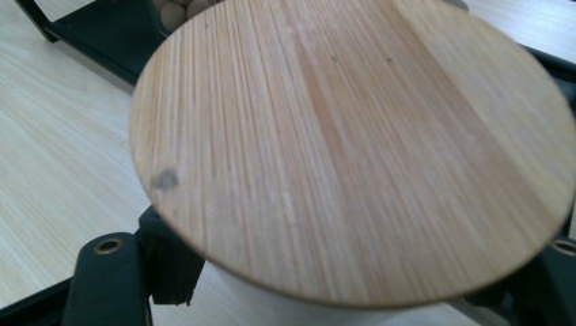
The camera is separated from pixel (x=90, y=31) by 24.8 cm.
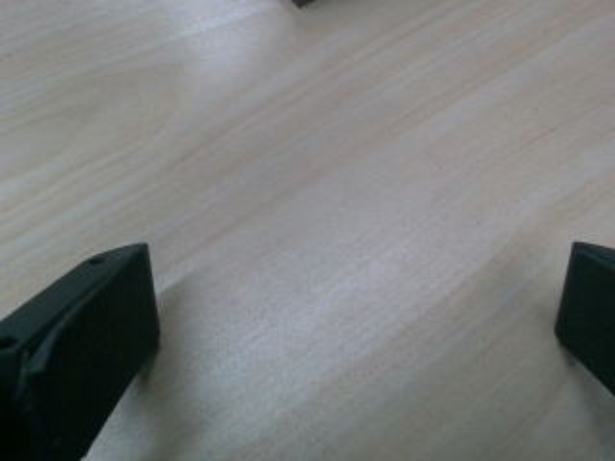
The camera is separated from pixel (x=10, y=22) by 15.0 cm.
